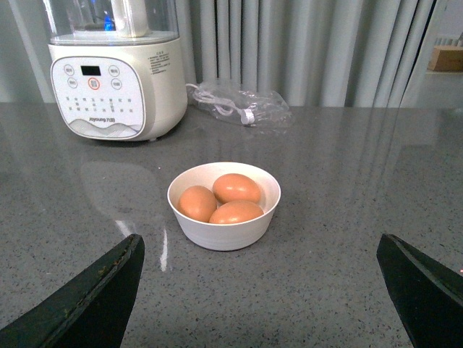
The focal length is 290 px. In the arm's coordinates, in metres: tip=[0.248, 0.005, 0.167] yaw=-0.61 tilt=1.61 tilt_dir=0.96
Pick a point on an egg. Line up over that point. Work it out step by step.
Egg: at (197, 204)
Going straight down, the gripper lands: below the image
Gap right in the image ≈ -0.046 m
Gap up in the image ≈ 0.168 m
Image right, in the arm's axes = (cos(yaw), sin(yaw)) = (cos(-0.61), sin(-0.61)) = (0.820, -0.573)
Image up, in the arm's axes = (-sin(yaw), cos(yaw)) = (0.573, 0.820)
Move = gap right × image right + gap up × image up = -0.046 × (0.820, -0.573) + 0.168 × (0.573, 0.820) = (0.059, 0.164) m
Goal = tip + move = (0.248, 0.005) + (0.059, 0.164) = (0.307, 0.169) m
Length of the move = √(0.059² + 0.164²) = 0.174 m
Lined up already (within 0.02 m)? 0.174 ≥ 0.02, so no
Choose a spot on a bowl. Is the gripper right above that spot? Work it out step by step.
Bowl: at (210, 235)
Going straight down, the gripper lands: below the image
Gap right in the image ≈ -0.032 m
Gap up in the image ≈ 0.136 m
Image right, in the arm's axes = (cos(yaw), sin(yaw)) = (cos(-0.61), sin(-0.61)) = (0.820, -0.573)
Image up, in the arm's axes = (-sin(yaw), cos(yaw)) = (0.573, 0.820)
Move = gap right × image right + gap up × image up = -0.032 × (0.820, -0.573) + 0.136 × (0.573, 0.820) = (0.052, 0.130) m
Goal = tip + move = (0.248, 0.005) + (0.052, 0.130) = (0.300, 0.135) m
Length of the move = √(0.052² + 0.130²) = 0.140 m
Lined up (within 0.02 m)? 0.140 ≥ 0.02, so no
